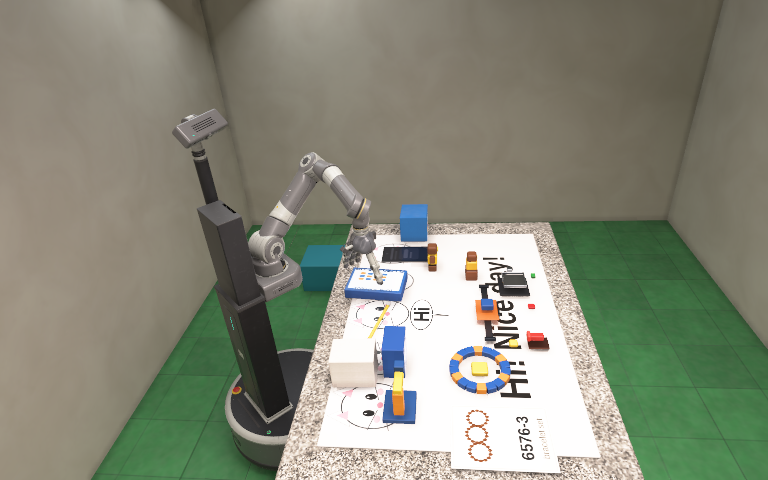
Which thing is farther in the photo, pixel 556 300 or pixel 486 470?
pixel 556 300

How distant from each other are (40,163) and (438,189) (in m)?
2.768

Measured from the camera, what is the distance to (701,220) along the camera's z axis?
3.547m

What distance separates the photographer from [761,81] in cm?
286.9

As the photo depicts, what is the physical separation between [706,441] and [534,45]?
2603 millimetres

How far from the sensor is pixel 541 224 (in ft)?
8.947

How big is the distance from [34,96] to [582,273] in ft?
10.878

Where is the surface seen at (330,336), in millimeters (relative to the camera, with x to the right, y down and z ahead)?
(-221, 398, 2077)

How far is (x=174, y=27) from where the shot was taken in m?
3.213

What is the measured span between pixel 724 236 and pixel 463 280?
2.068 meters

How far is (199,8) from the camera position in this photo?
11.640 feet

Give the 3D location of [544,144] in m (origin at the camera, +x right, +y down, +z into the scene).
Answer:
(1.230, -0.732, 3.858)

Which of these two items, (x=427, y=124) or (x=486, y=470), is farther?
(x=427, y=124)

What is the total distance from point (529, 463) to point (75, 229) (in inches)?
85.13

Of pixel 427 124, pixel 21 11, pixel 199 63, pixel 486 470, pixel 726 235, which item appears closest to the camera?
pixel 486 470

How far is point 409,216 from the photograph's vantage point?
2.584 metres

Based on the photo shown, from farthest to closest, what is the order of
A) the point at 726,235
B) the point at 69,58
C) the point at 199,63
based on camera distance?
the point at 199,63, the point at 726,235, the point at 69,58

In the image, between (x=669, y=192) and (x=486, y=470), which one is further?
(x=669, y=192)

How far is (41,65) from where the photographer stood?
2143 millimetres

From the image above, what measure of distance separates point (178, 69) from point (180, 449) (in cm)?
229.6

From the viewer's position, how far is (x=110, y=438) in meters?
2.566

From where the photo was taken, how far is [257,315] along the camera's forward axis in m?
2.051

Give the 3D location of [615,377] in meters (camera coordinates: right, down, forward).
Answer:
(1.258, 0.747, 2.736)
